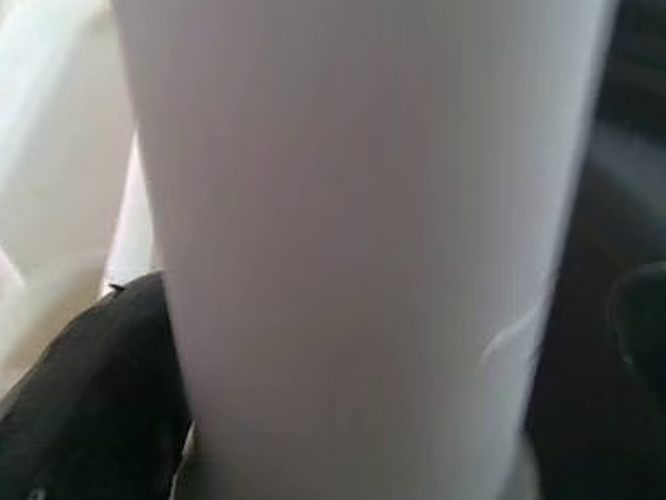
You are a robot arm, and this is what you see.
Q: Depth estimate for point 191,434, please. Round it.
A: Around 8 centimeters
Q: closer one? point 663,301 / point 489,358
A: Point 489,358
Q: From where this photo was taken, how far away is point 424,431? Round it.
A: Around 6 centimeters
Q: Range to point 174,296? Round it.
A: Around 7 centimeters
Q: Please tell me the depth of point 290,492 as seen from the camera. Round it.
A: Around 7 centimeters
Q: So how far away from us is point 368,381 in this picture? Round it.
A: Around 6 centimeters
